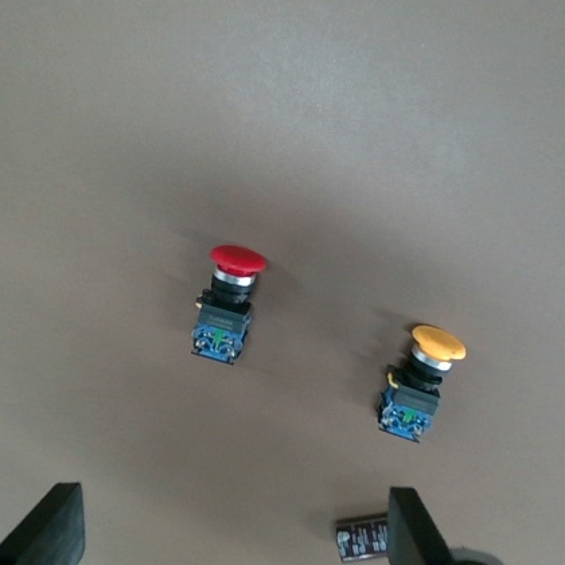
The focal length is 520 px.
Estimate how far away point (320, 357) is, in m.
0.393
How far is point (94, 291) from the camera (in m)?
0.392
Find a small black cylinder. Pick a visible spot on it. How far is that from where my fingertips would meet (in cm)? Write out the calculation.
Where the fingertips would meet: pixel (240, 499), depth ≈ 16.4 cm
Small black cylinder: pixel (365, 538), depth ≈ 41.4 cm
Ahead = object depth - fingertip depth = 41.4 - 16.4 = 25.0 cm
Right of the fingertips ≈ 8.3 cm
Down from the fingertips ≈ 12.3 cm
Total distance = sqrt(ahead^2 + right^2 + down^2) = sqrt(25.0^2 + 8.3^2 + 12.3^2) = 29.1 cm
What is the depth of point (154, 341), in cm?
40.0
